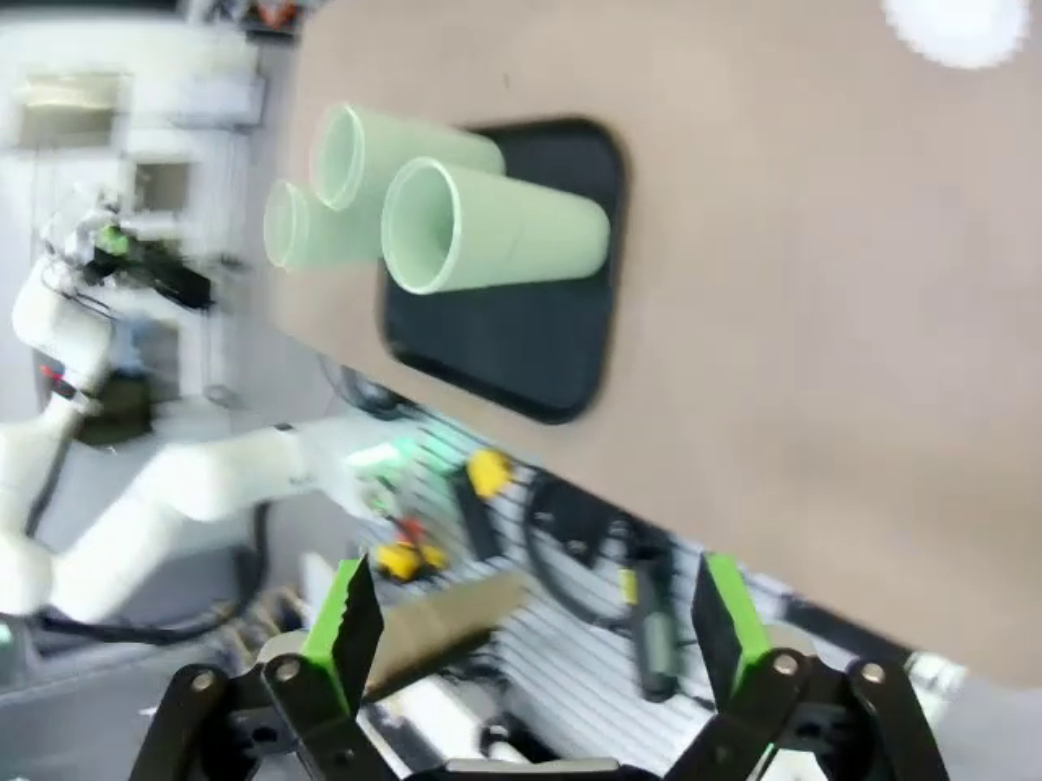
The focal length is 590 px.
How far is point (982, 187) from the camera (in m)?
0.246
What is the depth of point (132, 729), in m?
2.412
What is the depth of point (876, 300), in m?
0.311
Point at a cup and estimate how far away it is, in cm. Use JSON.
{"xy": [461, 228], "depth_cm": 33.4}
